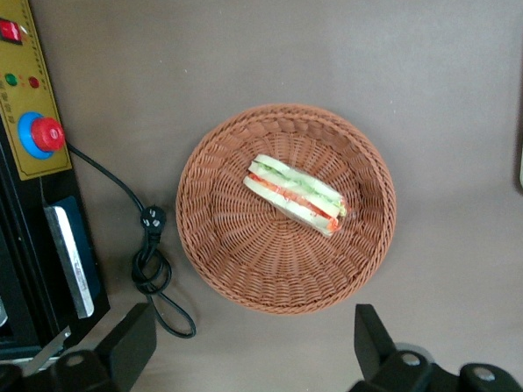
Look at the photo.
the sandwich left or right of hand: right
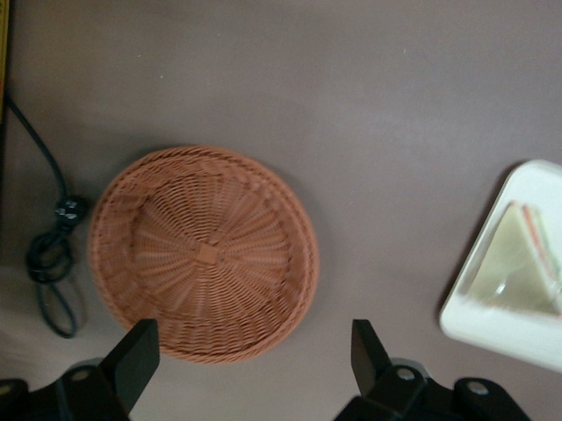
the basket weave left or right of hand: left
